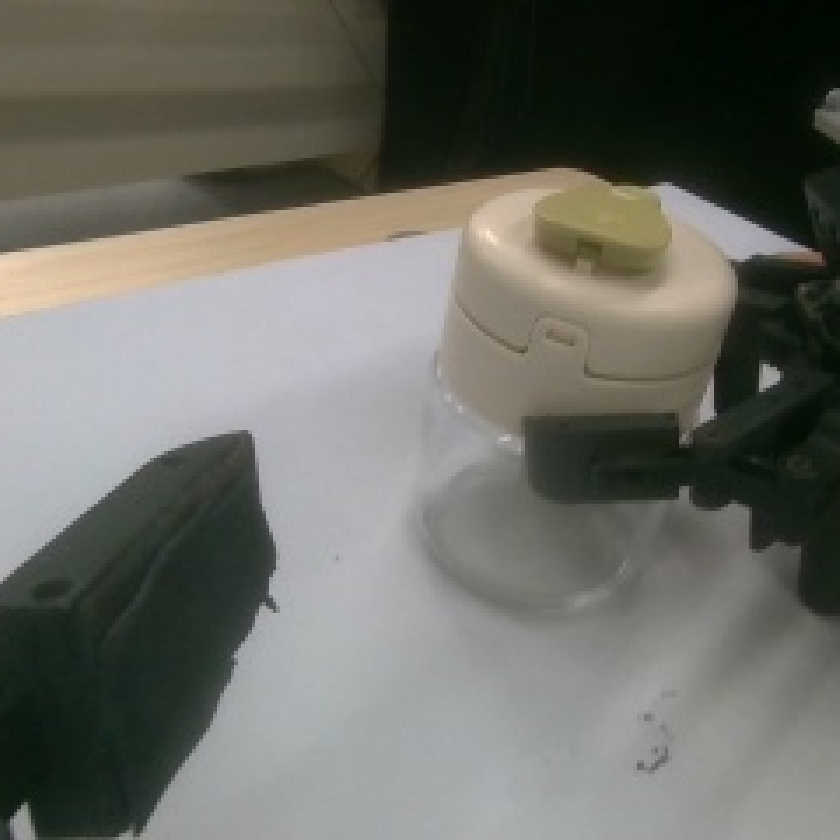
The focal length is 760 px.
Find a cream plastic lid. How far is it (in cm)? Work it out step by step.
Position in the image: (593, 285)
Edge pixels: (451, 313), (734, 302)
Span in the image = sqrt((734 - 451)**2 + (313 - 302)**2) = 283 px
Actual span ~ 7.5 cm
Distance = focal length * actual span / span in the image = 760 * 7.5 / 283 = 20.1 cm
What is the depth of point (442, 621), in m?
0.240
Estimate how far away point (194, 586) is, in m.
0.075
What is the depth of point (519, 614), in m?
0.249
